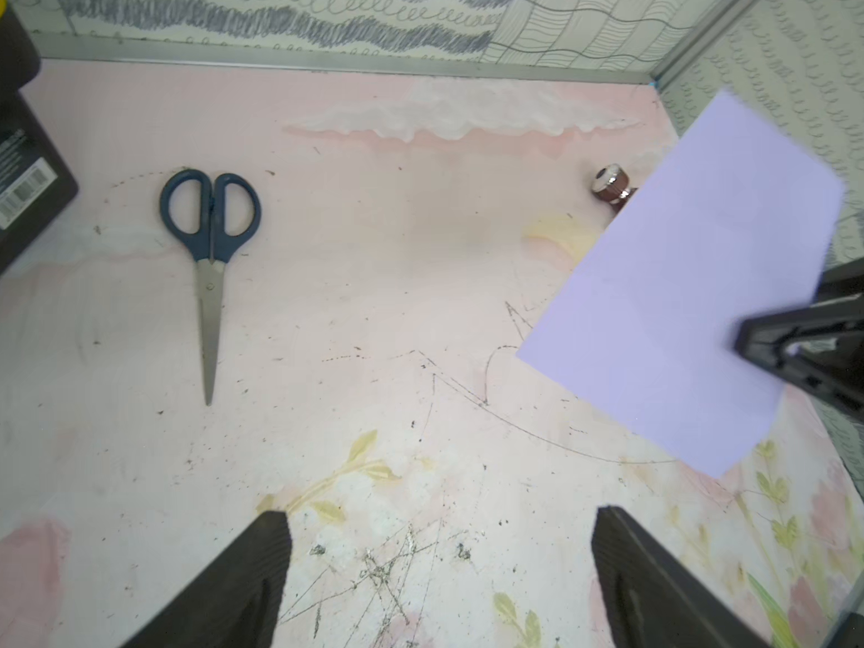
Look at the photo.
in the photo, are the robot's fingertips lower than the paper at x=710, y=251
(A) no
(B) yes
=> B
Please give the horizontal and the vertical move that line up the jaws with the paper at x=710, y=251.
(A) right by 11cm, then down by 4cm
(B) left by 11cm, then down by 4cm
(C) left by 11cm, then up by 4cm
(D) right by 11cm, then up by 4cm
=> D
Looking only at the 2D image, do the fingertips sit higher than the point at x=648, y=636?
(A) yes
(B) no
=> A
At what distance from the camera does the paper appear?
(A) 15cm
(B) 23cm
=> A
